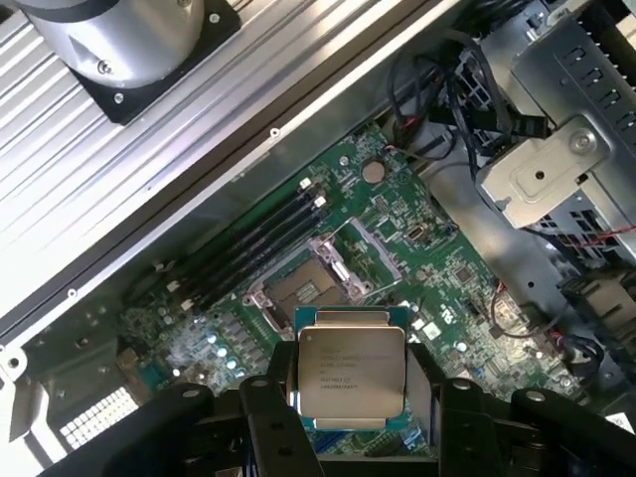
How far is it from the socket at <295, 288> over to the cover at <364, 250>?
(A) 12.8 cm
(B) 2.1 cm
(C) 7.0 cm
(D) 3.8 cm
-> C
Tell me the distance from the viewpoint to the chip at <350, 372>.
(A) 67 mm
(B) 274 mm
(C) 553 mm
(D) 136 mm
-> D
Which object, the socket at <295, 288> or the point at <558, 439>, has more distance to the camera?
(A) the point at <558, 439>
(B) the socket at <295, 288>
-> B
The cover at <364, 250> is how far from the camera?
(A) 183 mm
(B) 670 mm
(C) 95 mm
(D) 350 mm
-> D
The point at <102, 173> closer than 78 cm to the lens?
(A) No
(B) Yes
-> B
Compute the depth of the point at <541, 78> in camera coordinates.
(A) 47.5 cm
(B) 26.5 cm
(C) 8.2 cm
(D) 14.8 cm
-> B
